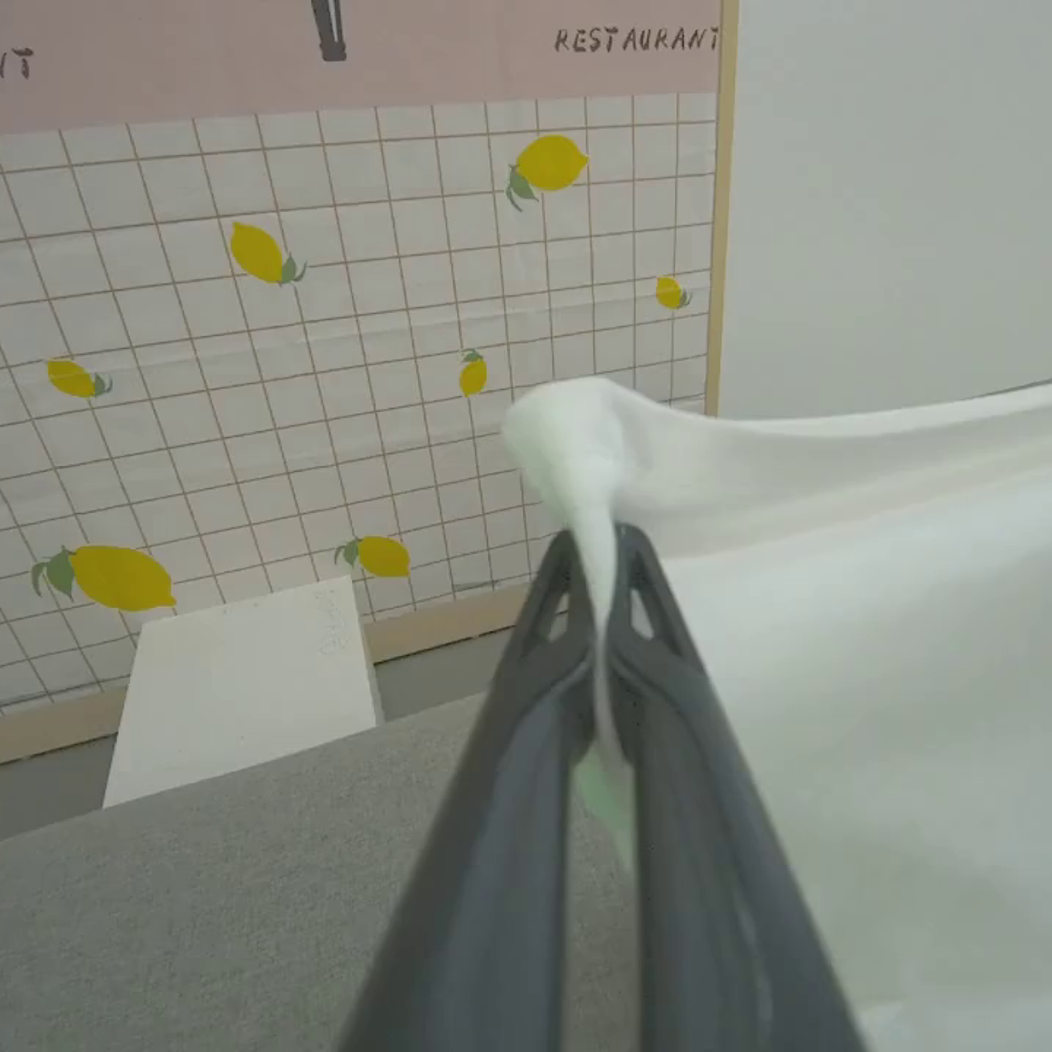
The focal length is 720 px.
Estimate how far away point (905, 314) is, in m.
1.18
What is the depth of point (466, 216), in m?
0.70
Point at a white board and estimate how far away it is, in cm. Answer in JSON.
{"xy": [253, 674], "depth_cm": 70.4}
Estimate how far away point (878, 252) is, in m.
1.10
